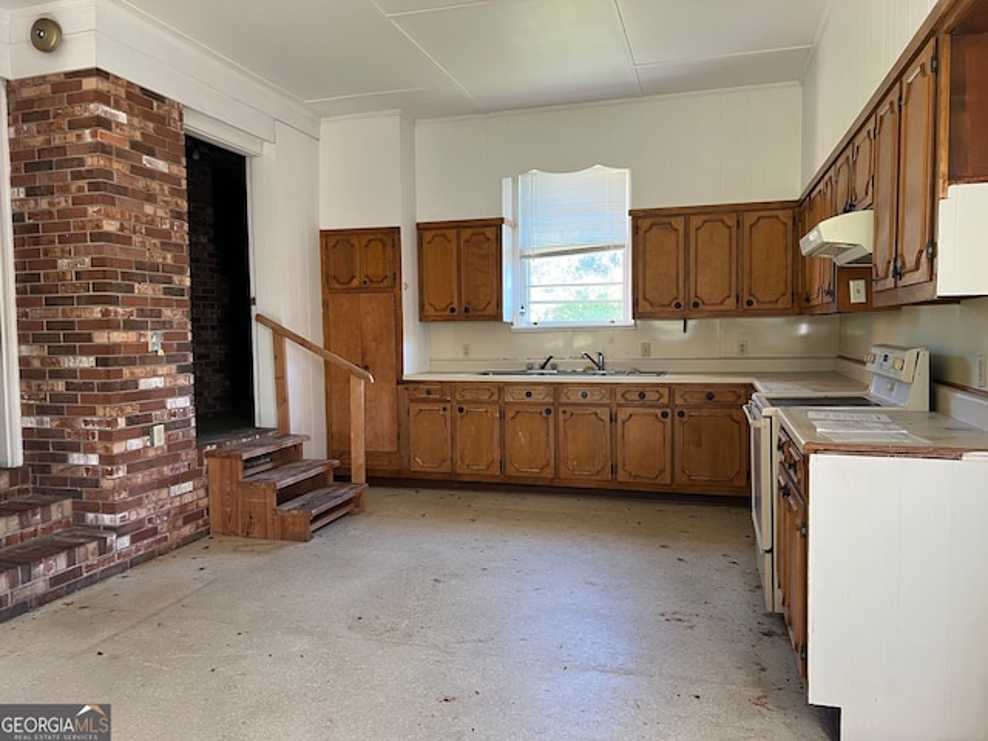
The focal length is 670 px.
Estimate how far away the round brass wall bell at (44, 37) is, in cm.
334.2
